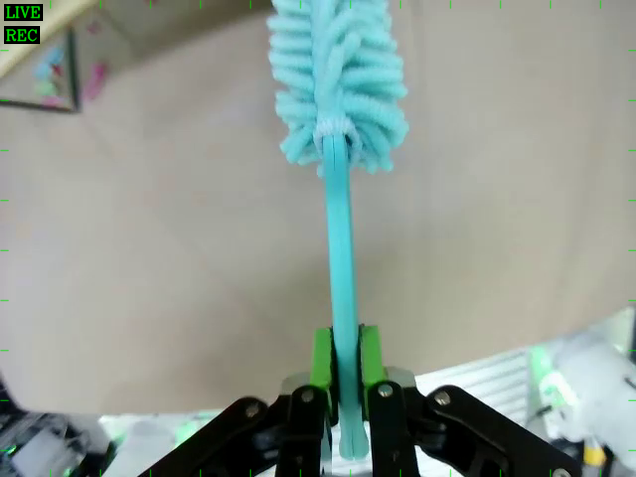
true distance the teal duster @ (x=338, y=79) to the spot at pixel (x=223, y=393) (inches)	15
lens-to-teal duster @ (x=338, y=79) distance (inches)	5
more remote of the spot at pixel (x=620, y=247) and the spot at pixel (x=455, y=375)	spot at pixel (x=455, y=375)
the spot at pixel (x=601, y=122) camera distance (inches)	12
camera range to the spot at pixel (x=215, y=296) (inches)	15
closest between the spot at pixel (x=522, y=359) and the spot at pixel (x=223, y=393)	spot at pixel (x=223, y=393)
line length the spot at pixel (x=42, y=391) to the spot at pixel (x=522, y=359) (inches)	32
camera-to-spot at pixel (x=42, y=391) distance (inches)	17
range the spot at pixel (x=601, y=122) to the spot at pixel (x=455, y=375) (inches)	17
